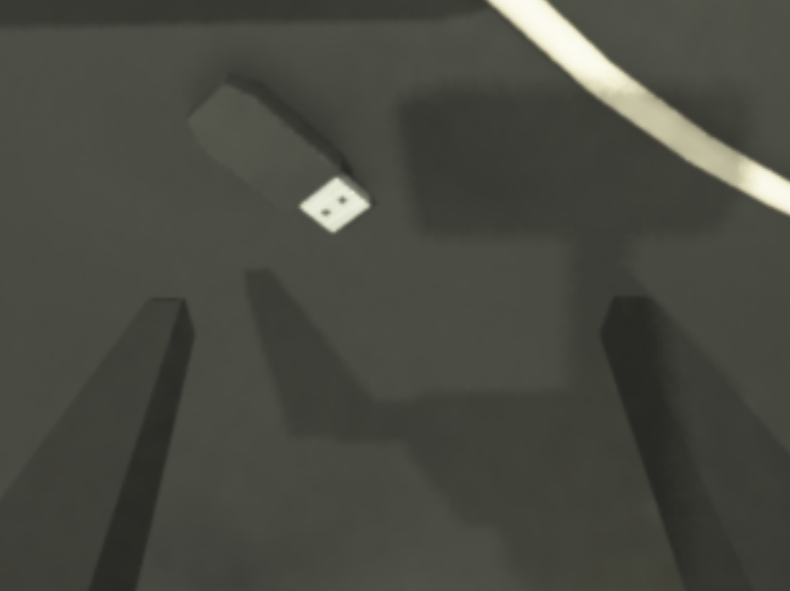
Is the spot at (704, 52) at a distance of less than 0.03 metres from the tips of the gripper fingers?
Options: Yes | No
No
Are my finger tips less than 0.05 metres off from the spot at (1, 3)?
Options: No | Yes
No
